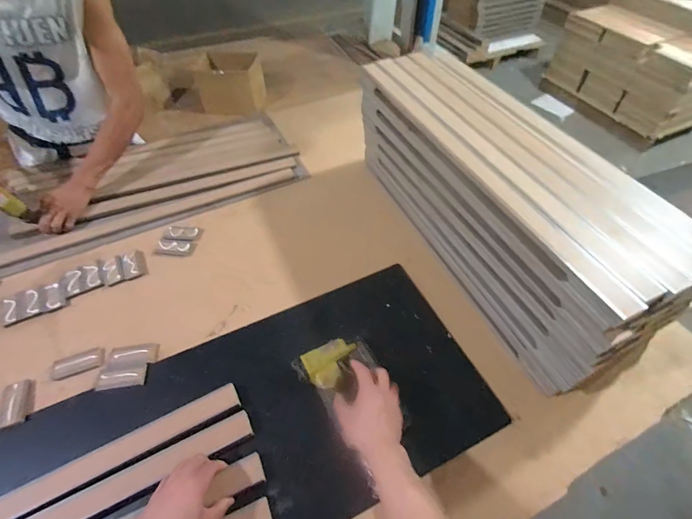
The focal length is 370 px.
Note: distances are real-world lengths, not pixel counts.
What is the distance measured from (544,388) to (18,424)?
34.29 inches

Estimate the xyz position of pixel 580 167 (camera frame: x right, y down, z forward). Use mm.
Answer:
(392, -154, 613)

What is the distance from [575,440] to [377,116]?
0.723 metres

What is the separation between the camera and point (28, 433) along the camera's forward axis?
0.600 meters

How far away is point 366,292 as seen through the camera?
754mm

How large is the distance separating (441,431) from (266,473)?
291 millimetres

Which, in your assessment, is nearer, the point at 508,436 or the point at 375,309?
the point at 508,436

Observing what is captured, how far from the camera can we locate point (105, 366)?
26.63 inches

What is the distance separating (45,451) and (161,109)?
74.49 inches

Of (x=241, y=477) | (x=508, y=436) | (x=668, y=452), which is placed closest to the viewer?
(x=241, y=477)

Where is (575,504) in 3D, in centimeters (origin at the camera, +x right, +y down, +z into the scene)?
(79.1, 84.1, 125.8)

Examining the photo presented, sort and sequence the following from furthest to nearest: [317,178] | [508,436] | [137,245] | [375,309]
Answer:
[317,178]
[137,245]
[375,309]
[508,436]

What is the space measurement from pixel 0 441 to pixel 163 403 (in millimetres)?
248

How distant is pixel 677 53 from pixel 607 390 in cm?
242.2

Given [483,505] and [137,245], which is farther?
[137,245]

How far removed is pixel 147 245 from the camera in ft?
2.756

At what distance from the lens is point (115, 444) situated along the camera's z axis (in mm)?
580

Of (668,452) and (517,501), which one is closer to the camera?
(517,501)

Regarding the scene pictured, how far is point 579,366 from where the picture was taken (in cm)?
53.3

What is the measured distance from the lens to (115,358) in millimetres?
667

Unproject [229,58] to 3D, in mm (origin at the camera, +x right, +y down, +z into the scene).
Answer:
(-622, -1072, 1953)

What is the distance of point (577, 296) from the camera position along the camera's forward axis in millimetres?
482

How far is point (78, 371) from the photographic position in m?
0.662
